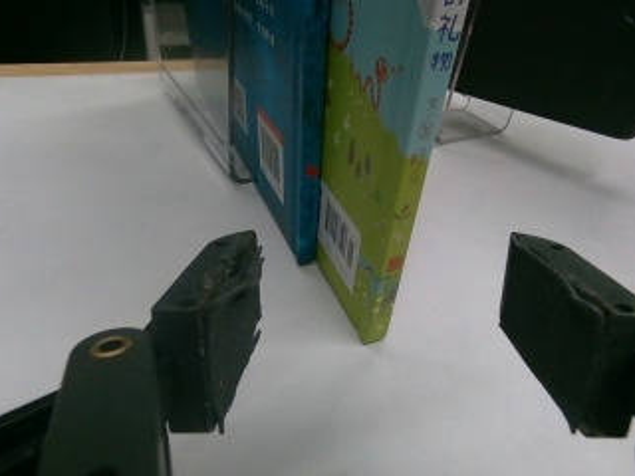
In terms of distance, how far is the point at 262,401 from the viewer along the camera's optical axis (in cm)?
16.1

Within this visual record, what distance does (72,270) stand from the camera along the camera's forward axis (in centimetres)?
20.0

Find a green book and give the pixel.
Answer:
[376,169]

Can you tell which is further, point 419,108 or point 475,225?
point 475,225

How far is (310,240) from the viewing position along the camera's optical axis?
21.0cm

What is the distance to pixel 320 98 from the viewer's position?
0.165 meters

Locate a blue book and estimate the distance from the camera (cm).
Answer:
(280, 110), 18.8 cm

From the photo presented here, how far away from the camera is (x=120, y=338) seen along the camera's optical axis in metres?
0.068

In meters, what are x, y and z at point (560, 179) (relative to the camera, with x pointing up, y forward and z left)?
(0.046, 0.327, -0.191)

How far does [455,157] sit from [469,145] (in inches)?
1.22

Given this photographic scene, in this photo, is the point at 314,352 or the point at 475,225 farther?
the point at 475,225

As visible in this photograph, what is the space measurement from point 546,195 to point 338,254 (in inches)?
7.93

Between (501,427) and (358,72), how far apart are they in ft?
0.458

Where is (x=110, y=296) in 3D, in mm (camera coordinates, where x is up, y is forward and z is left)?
(-26, 192, 90)

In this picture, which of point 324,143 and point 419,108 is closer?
point 419,108

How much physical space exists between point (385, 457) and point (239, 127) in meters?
0.196

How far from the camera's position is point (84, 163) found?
272mm

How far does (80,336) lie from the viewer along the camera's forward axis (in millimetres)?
171

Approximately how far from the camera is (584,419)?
73 mm
